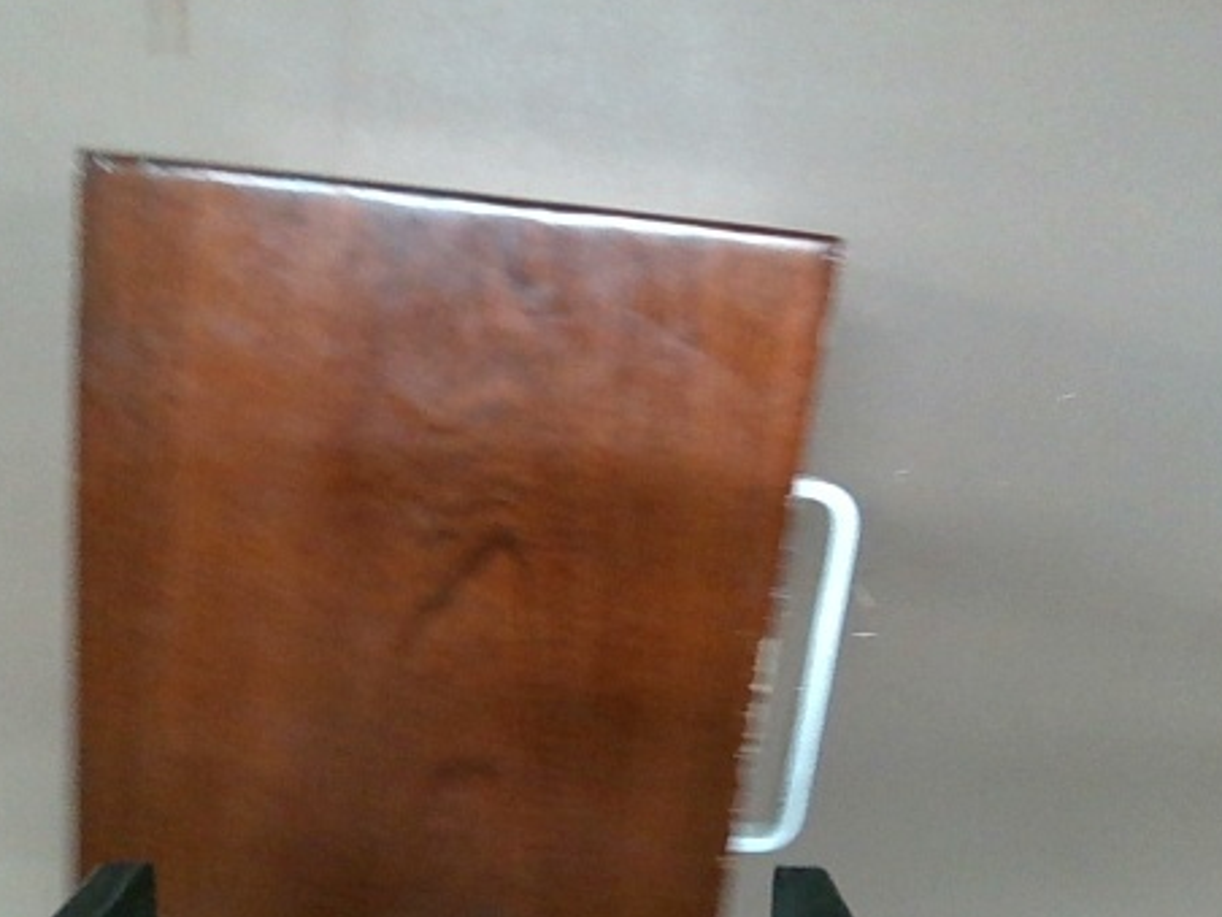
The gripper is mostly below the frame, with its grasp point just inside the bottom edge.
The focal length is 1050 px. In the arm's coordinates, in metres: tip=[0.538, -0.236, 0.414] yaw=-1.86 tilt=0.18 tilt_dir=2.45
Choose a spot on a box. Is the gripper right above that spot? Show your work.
Box: pixel (447, 618)
Where the gripper would land: (545, 521)
Gap right in the image ≈ -0.036 m
Gap up in the image ≈ -0.036 m
Image right, in the arm's axes = (cos(yaw), sin(yaw)) = (cos(-1.86), sin(-1.86)) = (-0.285, -0.958)
Image up, in the arm's axes = (-sin(yaw), cos(yaw)) = (0.958, -0.285)
Move = gap right × image right + gap up × image up = -0.036 × (-0.285, -0.958) + (-0.036) × (0.958, -0.285) = (-0.024, 0.045) m
Goal = tip + move = (0.538, -0.236) + (-0.024, 0.045) = (0.514, -0.191) m
Distance to move = √((-0.024)² + 0.045²) = 0.051 m
Lined up (within 0.02 m)? 0.051 ≥ 0.02, so no
